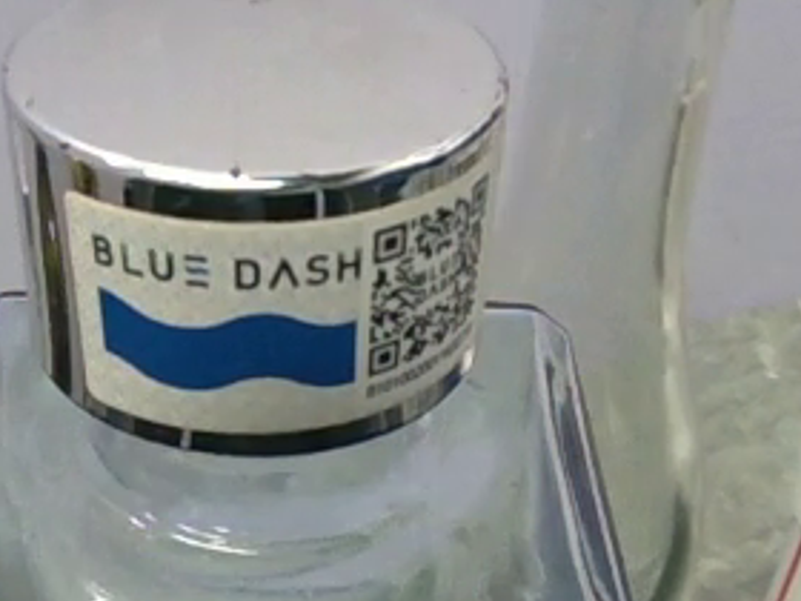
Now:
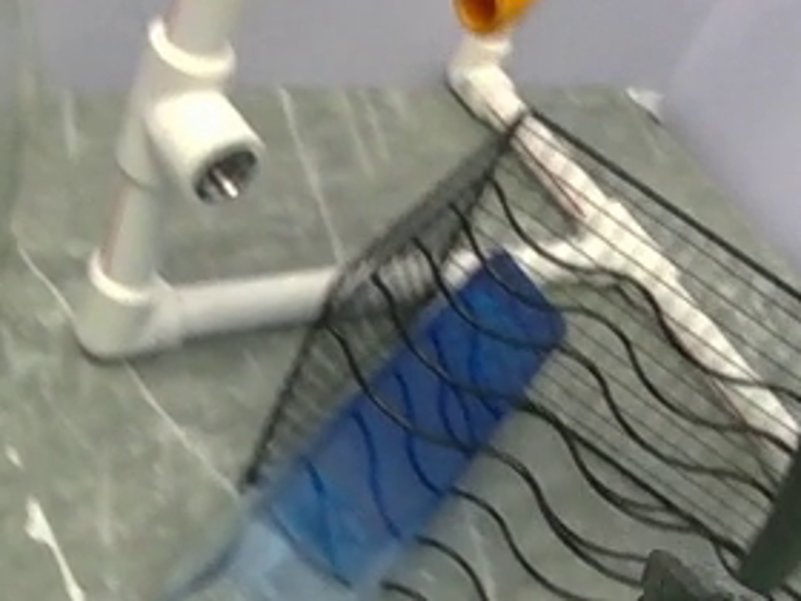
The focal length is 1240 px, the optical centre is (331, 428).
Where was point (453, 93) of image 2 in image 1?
out of view
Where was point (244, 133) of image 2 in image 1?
out of view
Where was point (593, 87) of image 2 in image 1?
out of view
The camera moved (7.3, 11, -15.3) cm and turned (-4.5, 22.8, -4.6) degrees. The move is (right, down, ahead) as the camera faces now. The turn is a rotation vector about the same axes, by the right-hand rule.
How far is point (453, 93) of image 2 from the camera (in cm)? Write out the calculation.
Same point in image 1: out of view, so can't triangulate
Depth by eye ~ 87.7 cm
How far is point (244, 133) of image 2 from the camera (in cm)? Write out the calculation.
Same point in image 1: out of view, so can't triangulate
Depth by eye ~ 47.7 cm
